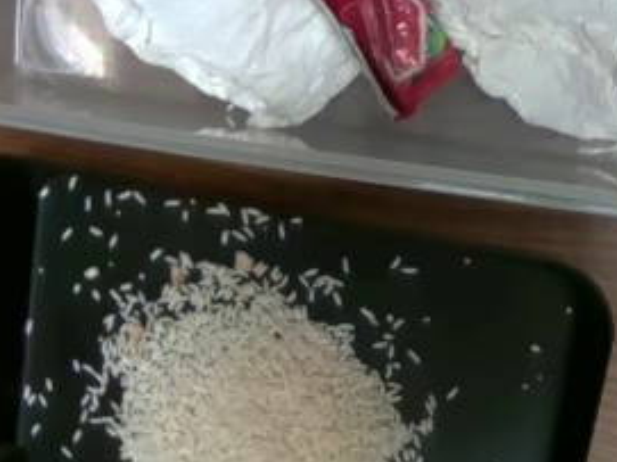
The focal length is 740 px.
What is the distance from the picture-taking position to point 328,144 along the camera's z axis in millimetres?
288

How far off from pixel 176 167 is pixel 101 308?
76 millimetres

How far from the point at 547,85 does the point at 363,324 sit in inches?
4.87

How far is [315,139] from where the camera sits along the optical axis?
0.944ft

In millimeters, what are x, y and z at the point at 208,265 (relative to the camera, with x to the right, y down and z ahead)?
(-43, 15, 334)

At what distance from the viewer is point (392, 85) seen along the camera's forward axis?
0.851 feet

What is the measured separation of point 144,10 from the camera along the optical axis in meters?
0.31

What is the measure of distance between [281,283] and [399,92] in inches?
4.17

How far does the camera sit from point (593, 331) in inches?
11.26

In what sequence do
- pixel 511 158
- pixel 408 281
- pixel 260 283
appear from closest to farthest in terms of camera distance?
1. pixel 511 158
2. pixel 408 281
3. pixel 260 283

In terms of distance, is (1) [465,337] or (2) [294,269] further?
(2) [294,269]

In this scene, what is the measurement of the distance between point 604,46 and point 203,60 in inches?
6.26

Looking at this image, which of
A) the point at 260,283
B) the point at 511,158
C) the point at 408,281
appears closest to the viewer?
the point at 511,158

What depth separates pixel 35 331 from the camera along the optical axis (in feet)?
1.21

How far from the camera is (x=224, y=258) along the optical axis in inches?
13.05

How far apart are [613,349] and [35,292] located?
26.3cm

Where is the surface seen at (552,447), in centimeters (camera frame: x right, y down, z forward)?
(10.0, 8.9, 29.5)

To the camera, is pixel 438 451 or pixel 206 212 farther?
pixel 206 212

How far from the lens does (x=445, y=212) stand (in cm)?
30.1

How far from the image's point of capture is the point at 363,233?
0.31 meters

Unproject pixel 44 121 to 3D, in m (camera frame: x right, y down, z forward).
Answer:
(-0.095, -0.040, 0.281)

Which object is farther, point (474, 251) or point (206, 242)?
point (206, 242)

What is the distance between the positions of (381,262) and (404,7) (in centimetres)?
10.4
